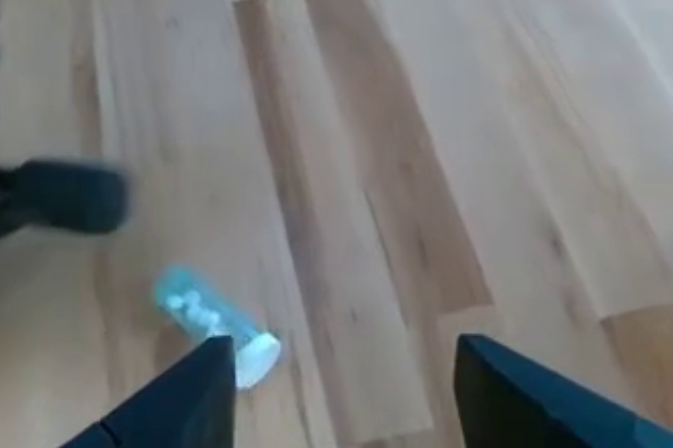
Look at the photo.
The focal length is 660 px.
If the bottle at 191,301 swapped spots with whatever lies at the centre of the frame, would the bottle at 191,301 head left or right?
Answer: right
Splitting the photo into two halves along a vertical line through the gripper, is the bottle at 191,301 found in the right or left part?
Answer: left
